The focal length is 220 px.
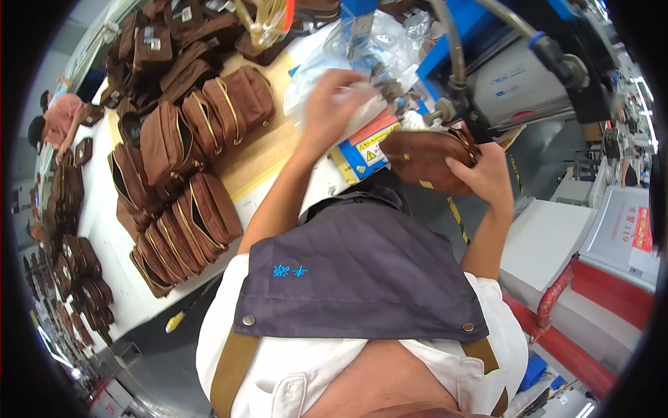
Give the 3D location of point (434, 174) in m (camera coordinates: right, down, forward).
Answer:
(0.171, -0.050, 0.357)

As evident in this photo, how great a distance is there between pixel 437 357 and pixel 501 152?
28.2 cm

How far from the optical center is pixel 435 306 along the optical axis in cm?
18.4

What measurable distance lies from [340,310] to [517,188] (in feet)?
6.241

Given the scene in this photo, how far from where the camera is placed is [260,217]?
0.338m

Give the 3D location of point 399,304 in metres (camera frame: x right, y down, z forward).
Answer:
(0.056, 0.095, 0.178)

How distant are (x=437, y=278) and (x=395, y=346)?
0.305 ft

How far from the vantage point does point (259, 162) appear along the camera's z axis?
0.541 metres

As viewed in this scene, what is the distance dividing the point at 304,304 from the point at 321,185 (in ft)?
1.267

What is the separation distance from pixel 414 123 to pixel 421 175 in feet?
0.347

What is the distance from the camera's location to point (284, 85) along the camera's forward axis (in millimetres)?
517

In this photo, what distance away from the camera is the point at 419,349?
5.26 inches

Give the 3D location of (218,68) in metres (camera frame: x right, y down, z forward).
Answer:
(-0.365, -0.403, 0.475)

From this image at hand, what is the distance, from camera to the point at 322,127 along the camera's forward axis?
10.63 inches

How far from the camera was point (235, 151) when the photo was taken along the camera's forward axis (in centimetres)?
52.5

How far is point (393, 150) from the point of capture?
384mm

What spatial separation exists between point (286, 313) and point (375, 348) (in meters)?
0.087

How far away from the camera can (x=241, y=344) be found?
0.510 feet
